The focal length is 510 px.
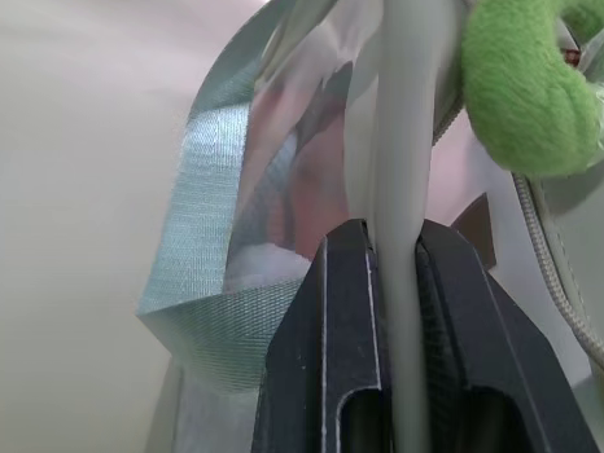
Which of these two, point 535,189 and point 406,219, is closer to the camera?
point 406,219

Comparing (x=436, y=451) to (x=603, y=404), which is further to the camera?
(x=603, y=404)

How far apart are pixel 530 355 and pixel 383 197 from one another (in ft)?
0.113

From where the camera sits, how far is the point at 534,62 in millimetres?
97

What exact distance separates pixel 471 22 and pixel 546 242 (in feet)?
0.165

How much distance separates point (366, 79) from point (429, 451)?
74 mm

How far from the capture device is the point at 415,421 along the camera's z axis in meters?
0.066

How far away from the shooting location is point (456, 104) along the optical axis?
10.6 centimetres

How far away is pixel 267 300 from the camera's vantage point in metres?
0.097

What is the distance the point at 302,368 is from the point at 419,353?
18mm

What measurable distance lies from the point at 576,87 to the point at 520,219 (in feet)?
0.101

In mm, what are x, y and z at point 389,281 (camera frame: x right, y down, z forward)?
(13, 8, 75)

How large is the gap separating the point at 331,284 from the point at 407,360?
0.048 feet

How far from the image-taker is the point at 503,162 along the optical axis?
0.108m

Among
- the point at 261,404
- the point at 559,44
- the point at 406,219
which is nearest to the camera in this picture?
the point at 261,404

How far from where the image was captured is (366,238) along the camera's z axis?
0.080 m

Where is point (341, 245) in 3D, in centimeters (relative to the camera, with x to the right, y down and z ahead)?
(0.6, 0.3, 7.7)

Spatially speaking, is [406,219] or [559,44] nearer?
[406,219]

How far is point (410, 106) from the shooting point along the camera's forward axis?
3.64 inches

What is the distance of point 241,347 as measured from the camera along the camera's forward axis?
0.100 m

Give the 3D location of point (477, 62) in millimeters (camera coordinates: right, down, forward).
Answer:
(36, -34, 102)

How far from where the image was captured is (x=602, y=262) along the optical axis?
10.7 centimetres

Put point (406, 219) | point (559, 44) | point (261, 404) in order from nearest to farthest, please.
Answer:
point (261, 404), point (406, 219), point (559, 44)
